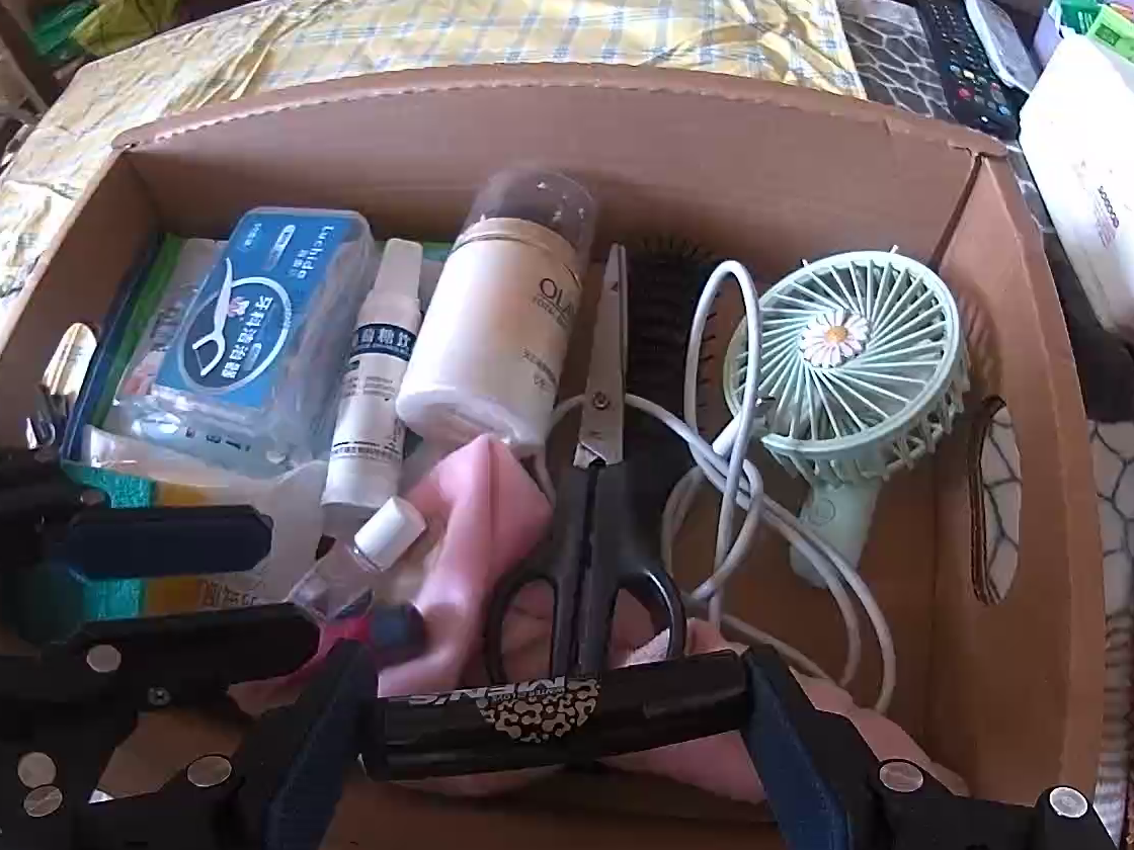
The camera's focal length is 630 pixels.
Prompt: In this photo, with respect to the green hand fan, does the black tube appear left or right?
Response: Left.

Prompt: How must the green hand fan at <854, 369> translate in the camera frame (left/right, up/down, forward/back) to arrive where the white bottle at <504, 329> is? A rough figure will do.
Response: Left: 10 centimeters, up: 1 centimeter and forward: 1 centimeter.

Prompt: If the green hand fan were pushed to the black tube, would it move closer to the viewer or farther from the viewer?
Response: Closer.

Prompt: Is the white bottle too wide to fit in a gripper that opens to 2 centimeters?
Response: Yes.

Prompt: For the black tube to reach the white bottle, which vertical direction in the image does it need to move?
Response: Up.

